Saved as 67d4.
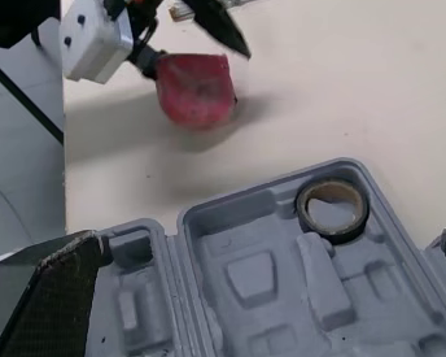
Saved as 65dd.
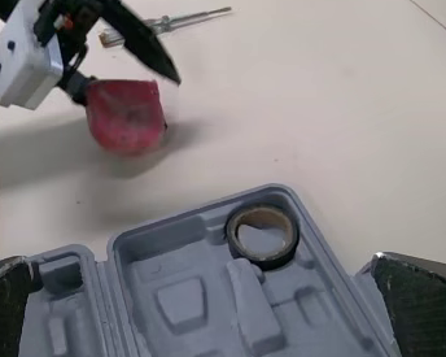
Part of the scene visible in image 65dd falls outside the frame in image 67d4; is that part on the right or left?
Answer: right
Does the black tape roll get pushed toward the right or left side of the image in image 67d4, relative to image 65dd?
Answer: right
